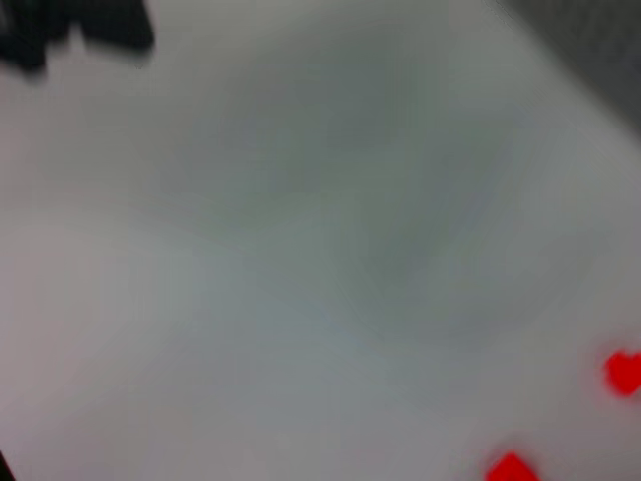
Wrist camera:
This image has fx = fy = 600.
(1) Please verify whether the lens is less than 390 mm from the point at <531, 176>.
Solution: Yep.
(2) Please verify whether the lens is less than 400 mm from the point at <260, 193>.
Solution: Yep.
(3) Please verify whether the lens is less than 600 mm from the point at <209, 465>.
Solution: Yep.
(4) Please verify whether the lens is less than 120 mm from the point at <501, 80>.
Solution: Nope.
(5) Please verify whether the lens is less than 500 mm from the point at <540, 62>.
Solution: Yep.
(6) Please verify whether the lens is less than 100 mm from the point at <604, 370>.
Solution: Nope.
(7) Let me know the depth of the point at <275, 117>. Use millimeters. Tell me briefly.
Solution: The scene depth at the point at <275, 117> is 307 mm.
(8) How far off is the point at <604, 370> from the point at <540, 62>, in millimeters? Use a full sentence.
Solution: A string stretched from the point at <540, 62> to the point at <604, 370> would measure 148 mm.
